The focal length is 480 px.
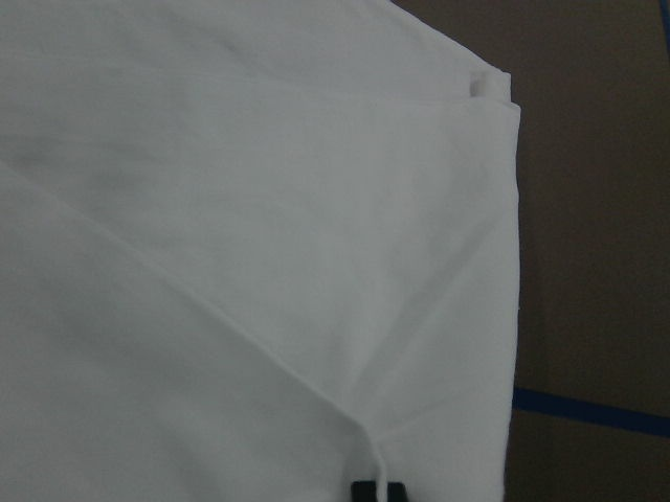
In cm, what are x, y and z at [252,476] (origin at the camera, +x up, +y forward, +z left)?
(-7.9, 16.9, 2.9)

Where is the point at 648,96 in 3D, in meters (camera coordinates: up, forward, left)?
(0.113, 0.356, -0.231)

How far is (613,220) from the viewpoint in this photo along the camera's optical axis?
0.966ft

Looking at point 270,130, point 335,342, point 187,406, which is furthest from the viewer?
point 270,130

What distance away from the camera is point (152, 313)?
0.18 m

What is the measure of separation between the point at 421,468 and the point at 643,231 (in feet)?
0.74

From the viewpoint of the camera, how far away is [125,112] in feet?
0.70

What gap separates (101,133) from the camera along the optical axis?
8.06 inches

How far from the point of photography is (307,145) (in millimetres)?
237

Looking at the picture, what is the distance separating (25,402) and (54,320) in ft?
0.09

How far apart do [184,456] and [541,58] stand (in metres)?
0.32

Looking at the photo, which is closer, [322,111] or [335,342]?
[335,342]

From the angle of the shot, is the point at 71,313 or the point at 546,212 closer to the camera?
the point at 71,313

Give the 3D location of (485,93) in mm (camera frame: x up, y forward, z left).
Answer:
(94, 291, -90)

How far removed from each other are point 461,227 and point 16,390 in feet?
0.62

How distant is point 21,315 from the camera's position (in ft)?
0.55

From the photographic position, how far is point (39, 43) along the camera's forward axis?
21.2 cm

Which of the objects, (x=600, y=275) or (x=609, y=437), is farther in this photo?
(x=600, y=275)

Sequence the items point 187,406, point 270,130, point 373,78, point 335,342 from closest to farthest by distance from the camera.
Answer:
1. point 187,406
2. point 335,342
3. point 270,130
4. point 373,78

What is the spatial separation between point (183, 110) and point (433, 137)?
0.427ft

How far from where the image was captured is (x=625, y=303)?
27.2 cm

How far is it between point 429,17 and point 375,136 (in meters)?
0.11

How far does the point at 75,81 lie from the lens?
210mm
